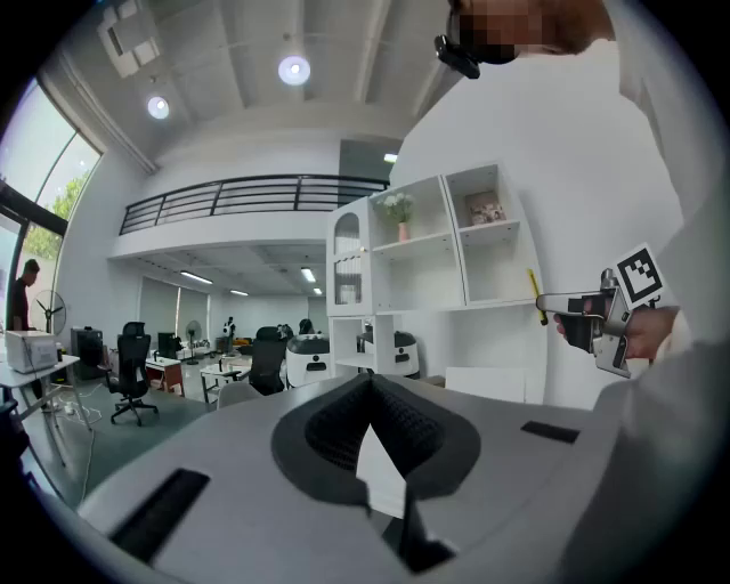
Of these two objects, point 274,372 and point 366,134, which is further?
point 366,134

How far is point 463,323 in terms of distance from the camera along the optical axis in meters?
1.162

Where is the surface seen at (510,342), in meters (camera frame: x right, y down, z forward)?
(0.789, 0.286, 0.771)

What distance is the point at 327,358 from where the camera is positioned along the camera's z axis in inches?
54.52

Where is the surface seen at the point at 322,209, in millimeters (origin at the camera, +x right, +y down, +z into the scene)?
(-720, -1316, 2573)

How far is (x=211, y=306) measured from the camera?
4745mm

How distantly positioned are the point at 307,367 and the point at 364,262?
1.043 metres

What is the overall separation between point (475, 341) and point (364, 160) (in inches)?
169.86

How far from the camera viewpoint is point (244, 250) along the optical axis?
2.665 meters

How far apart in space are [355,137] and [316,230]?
2.554m

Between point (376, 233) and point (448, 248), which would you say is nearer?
point (448, 248)

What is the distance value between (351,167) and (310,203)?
5.913 feet

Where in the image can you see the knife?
(534, 282)

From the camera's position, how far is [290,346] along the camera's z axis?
1.403 m

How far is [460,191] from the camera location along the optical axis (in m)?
0.787

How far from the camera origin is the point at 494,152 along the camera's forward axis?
0.661 m

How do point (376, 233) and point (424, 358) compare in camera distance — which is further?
point (424, 358)

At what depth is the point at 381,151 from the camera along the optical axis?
3.278 metres
